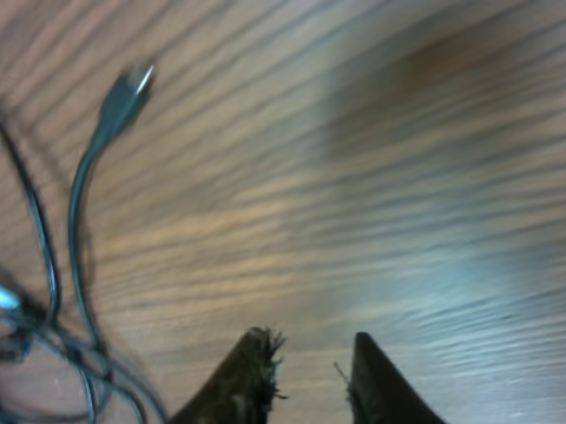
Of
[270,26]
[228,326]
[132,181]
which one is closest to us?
[270,26]

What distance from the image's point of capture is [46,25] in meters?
0.154

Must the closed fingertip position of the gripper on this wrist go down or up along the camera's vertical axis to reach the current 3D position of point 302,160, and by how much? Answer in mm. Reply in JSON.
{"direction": "up", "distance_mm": 54}

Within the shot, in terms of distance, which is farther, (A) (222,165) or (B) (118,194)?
(B) (118,194)

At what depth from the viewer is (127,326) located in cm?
22.8

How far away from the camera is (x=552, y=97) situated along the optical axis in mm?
108

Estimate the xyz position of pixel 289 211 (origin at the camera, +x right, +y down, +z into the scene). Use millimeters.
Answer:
(3, 0, 157)

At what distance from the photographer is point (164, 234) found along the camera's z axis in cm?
18.5

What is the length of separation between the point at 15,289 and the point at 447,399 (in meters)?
0.253

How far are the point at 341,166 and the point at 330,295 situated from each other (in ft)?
0.202

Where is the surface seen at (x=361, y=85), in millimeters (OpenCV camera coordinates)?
(26, -42, 125)

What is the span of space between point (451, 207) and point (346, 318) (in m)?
0.072

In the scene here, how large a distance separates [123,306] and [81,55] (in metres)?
0.132

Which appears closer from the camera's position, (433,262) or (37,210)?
(433,262)

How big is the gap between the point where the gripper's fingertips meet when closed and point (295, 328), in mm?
95

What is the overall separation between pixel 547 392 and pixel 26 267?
0.276 meters

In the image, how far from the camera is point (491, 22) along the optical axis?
0.105 meters

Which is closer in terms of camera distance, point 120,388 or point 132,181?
point 132,181

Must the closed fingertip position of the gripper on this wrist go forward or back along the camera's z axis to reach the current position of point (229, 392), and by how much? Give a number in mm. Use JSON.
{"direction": "back", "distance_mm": 31}

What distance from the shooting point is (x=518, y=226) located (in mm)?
129

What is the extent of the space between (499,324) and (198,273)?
136 mm

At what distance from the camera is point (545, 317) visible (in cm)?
14.2

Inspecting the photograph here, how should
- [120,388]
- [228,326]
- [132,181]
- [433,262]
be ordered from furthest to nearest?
[120,388] → [228,326] → [132,181] → [433,262]

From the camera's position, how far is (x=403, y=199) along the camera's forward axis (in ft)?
0.455

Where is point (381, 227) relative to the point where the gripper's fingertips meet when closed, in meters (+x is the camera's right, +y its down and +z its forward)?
(0.030, -0.028, 0.052)

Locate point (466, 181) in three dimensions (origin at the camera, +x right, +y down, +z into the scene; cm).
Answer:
(6.4, -1.0, 12.8)

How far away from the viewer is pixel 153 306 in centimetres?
21.2
